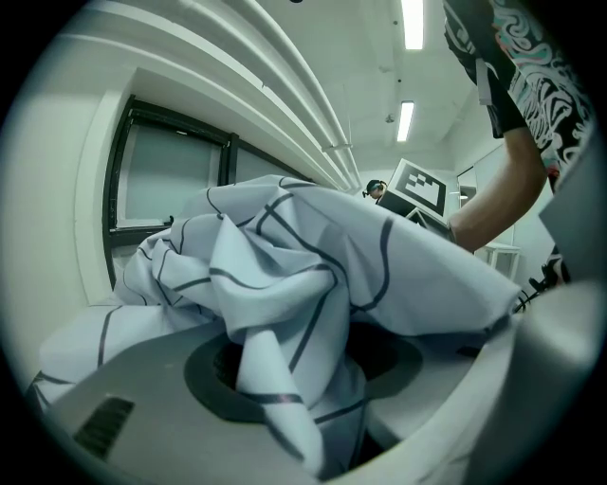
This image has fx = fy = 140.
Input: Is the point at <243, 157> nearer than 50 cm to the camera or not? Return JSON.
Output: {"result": false}
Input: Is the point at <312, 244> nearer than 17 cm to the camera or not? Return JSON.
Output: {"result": true}
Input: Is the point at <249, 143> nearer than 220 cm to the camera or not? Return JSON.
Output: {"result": true}
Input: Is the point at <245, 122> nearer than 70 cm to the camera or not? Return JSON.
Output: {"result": false}
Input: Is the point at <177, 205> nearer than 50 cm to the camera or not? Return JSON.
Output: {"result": false}
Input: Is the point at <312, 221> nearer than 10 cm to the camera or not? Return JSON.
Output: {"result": true}
